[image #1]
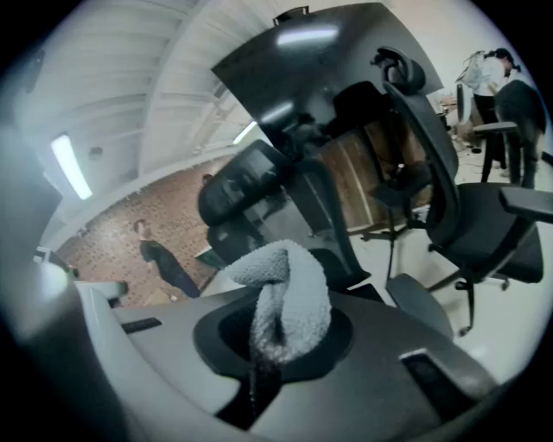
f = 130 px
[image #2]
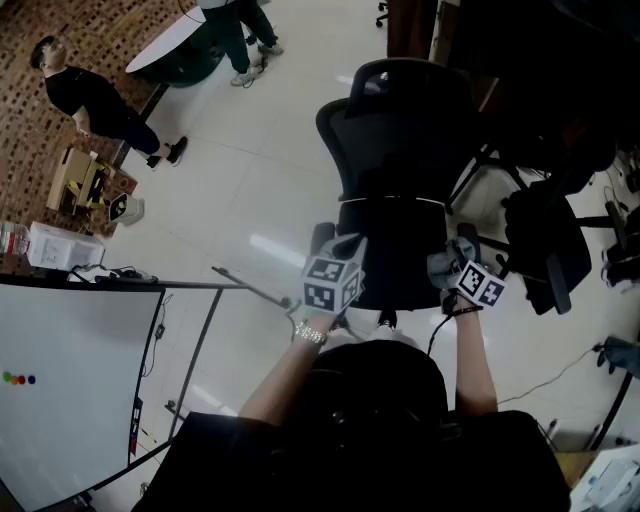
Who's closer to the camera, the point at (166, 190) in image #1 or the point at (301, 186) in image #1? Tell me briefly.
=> Should be the point at (301, 186) in image #1.
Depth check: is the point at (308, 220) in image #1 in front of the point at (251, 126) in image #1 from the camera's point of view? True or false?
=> true
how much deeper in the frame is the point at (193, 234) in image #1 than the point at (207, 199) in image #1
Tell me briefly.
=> About 2.05 m.
